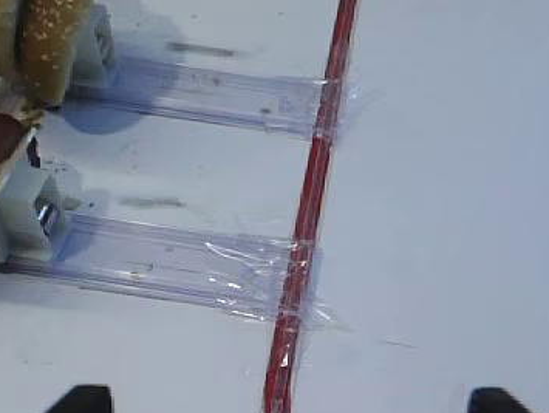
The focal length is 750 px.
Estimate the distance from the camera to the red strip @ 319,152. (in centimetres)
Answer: 38.3
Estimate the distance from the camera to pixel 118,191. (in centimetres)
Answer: 36.5
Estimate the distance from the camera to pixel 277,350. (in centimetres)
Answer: 31.4
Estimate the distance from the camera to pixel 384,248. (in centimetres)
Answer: 34.7
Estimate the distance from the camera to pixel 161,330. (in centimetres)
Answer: 31.8
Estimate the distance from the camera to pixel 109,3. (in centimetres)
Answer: 45.1
